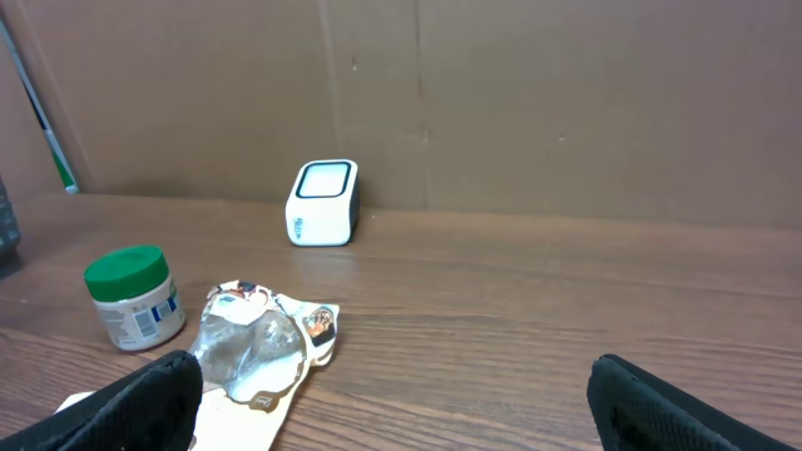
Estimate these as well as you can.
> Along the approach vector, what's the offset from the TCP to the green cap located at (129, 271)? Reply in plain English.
Estimated 0.246 m.
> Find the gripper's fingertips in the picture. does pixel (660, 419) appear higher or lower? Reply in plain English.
Pixel (660, 419) is lower in the picture.
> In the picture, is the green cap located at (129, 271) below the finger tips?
No.
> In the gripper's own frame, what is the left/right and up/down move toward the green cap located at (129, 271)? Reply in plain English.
The gripper should go 0.248 m left and 0.122 m down.
